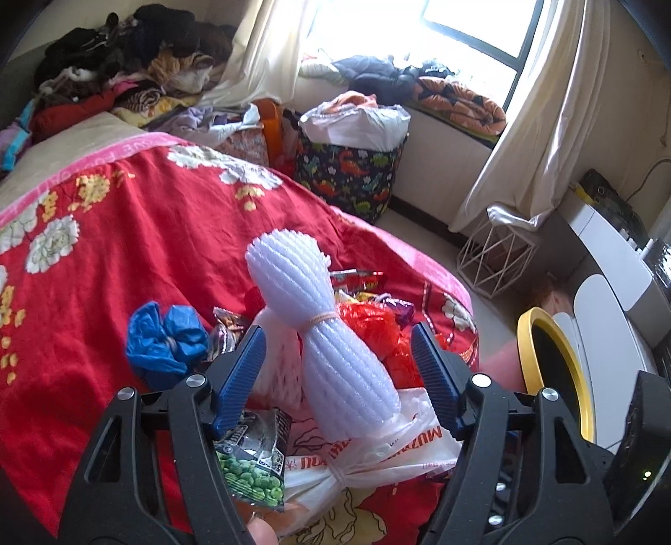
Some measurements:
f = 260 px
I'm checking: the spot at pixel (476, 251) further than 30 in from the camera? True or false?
True
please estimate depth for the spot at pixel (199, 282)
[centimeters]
21.8 cm
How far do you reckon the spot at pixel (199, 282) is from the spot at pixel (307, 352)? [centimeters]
14.1 cm
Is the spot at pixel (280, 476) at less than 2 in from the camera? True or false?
False
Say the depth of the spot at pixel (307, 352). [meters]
0.138 m
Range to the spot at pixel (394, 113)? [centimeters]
102.8 cm
